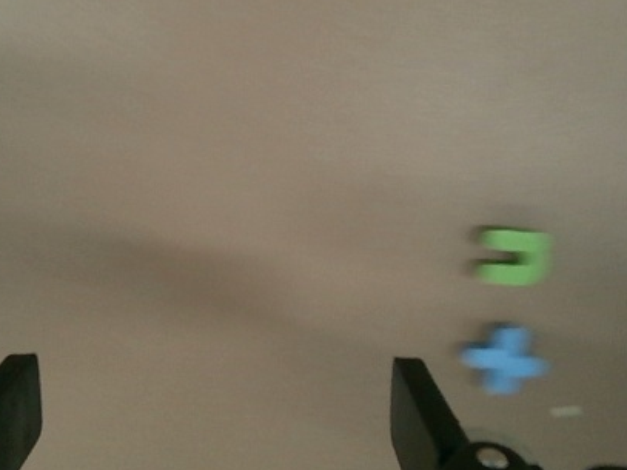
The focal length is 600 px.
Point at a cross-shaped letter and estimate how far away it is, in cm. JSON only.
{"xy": [504, 358], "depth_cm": 24.8}
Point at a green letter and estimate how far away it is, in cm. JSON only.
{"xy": [519, 255], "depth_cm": 24.9}
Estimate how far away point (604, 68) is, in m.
0.24
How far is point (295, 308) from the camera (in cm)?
25.2
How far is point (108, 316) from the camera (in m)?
0.25
